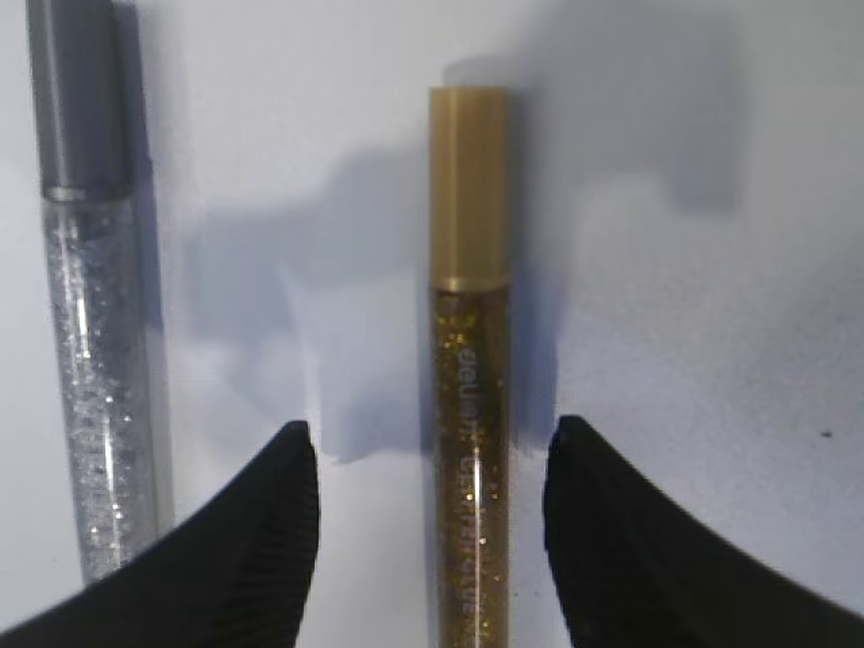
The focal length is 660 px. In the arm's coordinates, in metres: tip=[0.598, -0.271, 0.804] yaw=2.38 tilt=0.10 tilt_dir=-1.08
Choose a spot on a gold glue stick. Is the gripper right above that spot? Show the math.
Gold glue stick: at (470, 405)
Where the gripper would land: (428, 437)
Error right in the image ≈ 0.007 m
Error up in the image ≈ 0.008 m
Image right, in the arm's axes = (cos(yaw), sin(yaw)) = (cos(2.38), sin(2.38)) = (-0.724, 0.690)
Image up, in the arm's axes = (-sin(yaw), cos(yaw)) = (-0.690, -0.724)
Move = error right · image right + error up · image up = 0.007 · (-0.724, 0.690) + 0.008 · (-0.690, -0.724) = (-0.011, -0.001) m
Target = tip + move = (0.598, -0.271) + (-0.011, -0.001) = (0.587, -0.272) m
Distance to move = √((-0.011)² + (-0.001)²) = 0.011 m
Lined up (within 0.02 m)? 0.011 < 0.02, so yes
